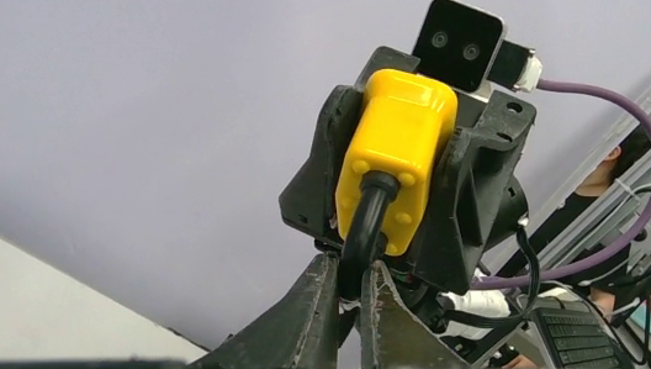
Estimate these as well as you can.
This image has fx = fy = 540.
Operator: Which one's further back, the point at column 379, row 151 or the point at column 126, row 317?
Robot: point at column 126, row 317
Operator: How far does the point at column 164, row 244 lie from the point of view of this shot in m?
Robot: 0.832
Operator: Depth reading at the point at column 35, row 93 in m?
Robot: 0.743
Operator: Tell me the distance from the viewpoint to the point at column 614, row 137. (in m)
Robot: 0.789
